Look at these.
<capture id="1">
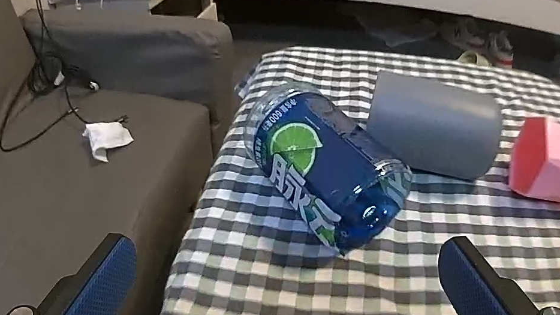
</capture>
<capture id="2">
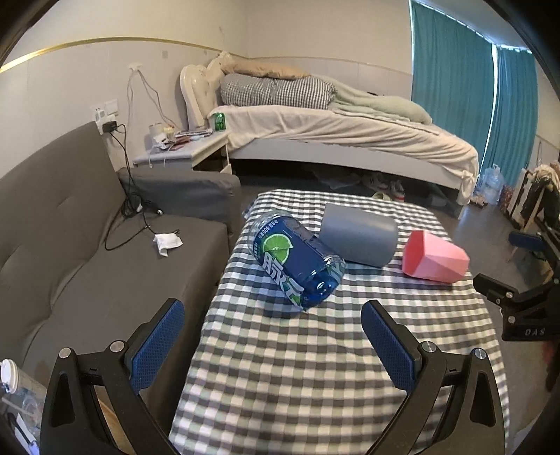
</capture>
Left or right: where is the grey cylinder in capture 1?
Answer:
right
